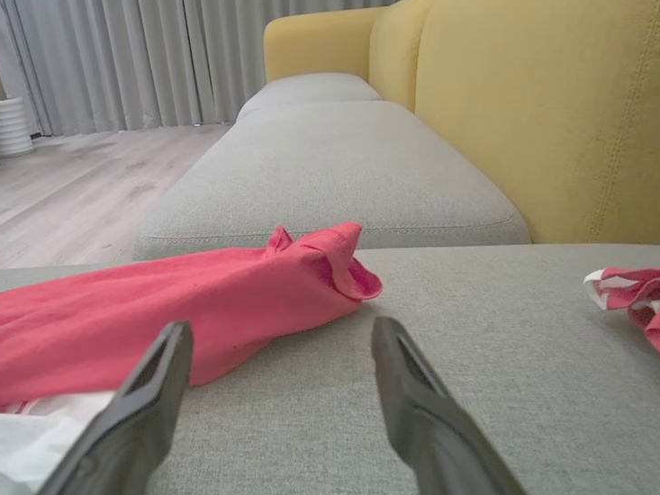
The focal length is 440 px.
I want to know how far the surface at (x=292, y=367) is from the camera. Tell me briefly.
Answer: It's about 0.251 m away.
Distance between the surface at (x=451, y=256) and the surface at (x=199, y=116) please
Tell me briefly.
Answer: Around 3.469 m, point to point.
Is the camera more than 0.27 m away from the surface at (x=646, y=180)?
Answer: yes
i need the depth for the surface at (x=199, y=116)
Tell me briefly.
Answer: 3.519 m, roughly.
